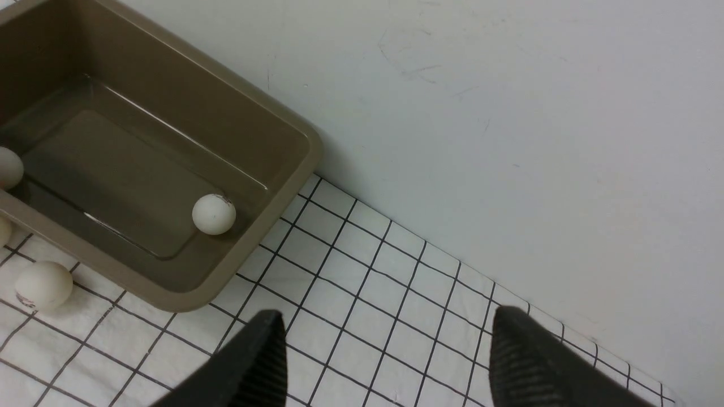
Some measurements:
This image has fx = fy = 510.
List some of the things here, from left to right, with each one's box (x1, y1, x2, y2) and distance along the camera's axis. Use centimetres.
brown plastic bin: [0, 0, 322, 311], 53.9 cm
white ball: [0, 147, 24, 190], 44.7 cm
white ball: [0, 216, 12, 247], 43.3 cm
white ball: [15, 261, 73, 311], 41.1 cm
white ball: [192, 194, 236, 235], 48.3 cm

